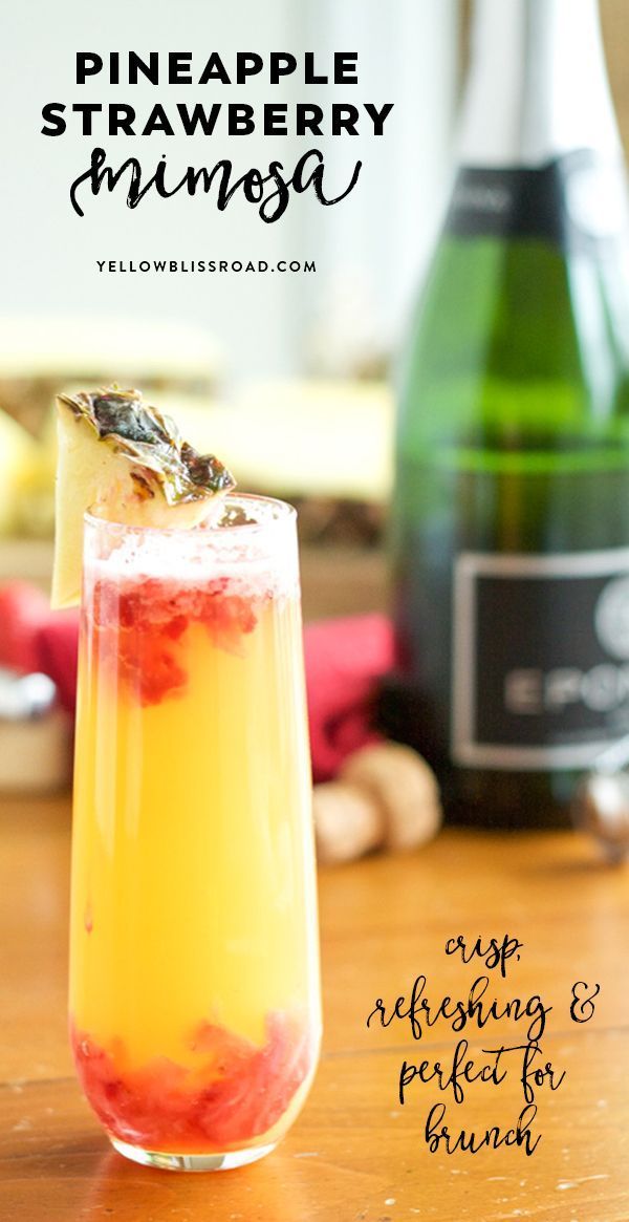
| the pineapple wedge on rim width (real) (centimeters) | 3.8 |
| gripper opening for the tall glass (centimeters) | 5.2 |
| physical length of the tall glass (centimeters) | 14.0 |
| dist the pineapple wedge on rim at 124,474 to the tall glass at 192,838 (centimeters) | 8.1 |
